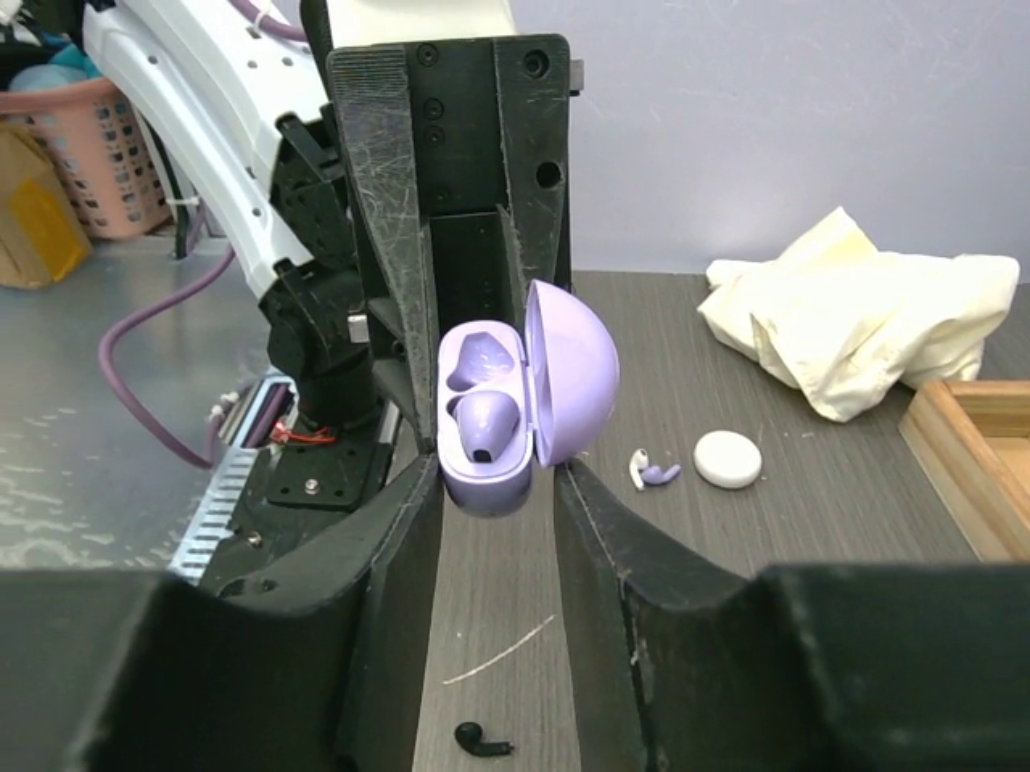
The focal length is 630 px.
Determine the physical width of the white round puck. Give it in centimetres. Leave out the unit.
5.0
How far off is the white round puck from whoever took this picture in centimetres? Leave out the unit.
46.9
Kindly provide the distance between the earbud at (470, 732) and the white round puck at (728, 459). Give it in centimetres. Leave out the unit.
26.2
